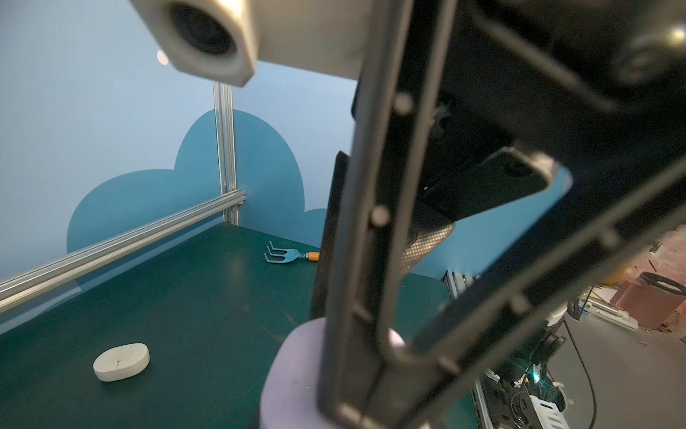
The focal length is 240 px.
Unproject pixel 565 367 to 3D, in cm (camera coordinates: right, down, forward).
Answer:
(44.7, 23.2, 47.0)

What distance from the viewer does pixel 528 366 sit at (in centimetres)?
41.2

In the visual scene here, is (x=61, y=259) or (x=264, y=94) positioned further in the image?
(x=264, y=94)

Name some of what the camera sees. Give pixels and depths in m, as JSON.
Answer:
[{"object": "whitish case", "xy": [120, 362], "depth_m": 0.330}]

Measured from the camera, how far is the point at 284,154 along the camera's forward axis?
699mm

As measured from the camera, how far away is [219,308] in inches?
18.55

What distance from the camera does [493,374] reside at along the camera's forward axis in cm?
42.5

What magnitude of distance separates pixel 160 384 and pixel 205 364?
58mm

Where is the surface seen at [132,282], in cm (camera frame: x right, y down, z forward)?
(-42.5, 8.2, 49.8)

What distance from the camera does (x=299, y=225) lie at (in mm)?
779

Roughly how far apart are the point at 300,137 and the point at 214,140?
0.821 ft

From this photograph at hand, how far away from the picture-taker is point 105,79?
16.74 inches

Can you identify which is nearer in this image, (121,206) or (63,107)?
(63,107)

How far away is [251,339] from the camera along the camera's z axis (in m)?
0.42

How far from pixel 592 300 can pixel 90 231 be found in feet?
3.89

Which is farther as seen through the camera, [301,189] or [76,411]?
[301,189]

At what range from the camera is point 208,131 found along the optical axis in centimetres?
66.0

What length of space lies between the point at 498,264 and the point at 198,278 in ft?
1.94
